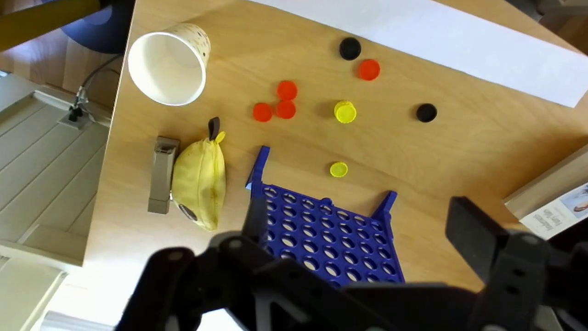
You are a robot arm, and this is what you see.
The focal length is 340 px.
need distance the stacked yellow discs at pixel (345,111) to the blue grid at pixel (317,233)
Answer in centimeters. Tell me briefly.
Approximately 19.8 centimetres.
need distance pixel (272,37) to pixel (4,304)
Answer in centimeters. Tell me briefly.
Approximately 83.7 centimetres.
need distance pixel (451,13) to the table at pixel (463,152)
Answer in centimeters. Tell me briefly.
Approximately 24.5 centimetres.
need distance pixel (7,150) to pixel (235,17)
Answer in centimeters. Tell me briefly.
Approximately 108.8 centimetres.
need distance pixel (101,69) to pixel (408,257)
Answer in centimeters. Tell me briefly.
Approximately 131.1 centimetres.
Is pixel (408,257) more than 52 centimetres from where the picture was taken?
yes
What is the distance between the camera and the table at pixel (463,152) in centimeters? Tell me briefly.
I'd estimate 60.1 centimetres.
As seen in the photo, which lies farther from the camera: the stacked yellow discs at pixel (345,111) or pixel (7,150)? Tell me briefly.
Pixel (7,150) is farther.
